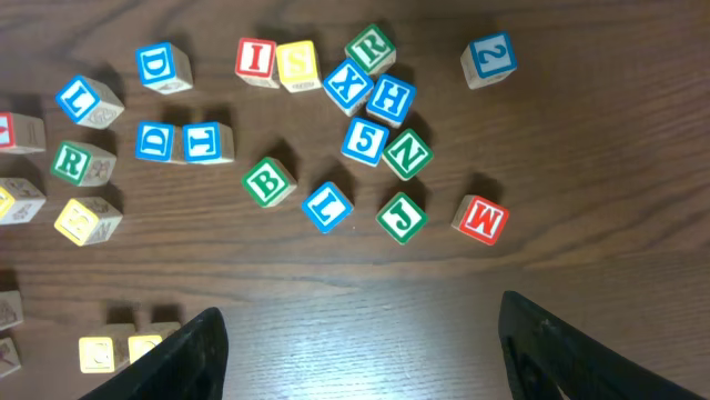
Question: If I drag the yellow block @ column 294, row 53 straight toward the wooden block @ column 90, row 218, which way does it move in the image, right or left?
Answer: left

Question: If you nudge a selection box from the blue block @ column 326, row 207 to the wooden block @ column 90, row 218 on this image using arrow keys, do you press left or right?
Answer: left

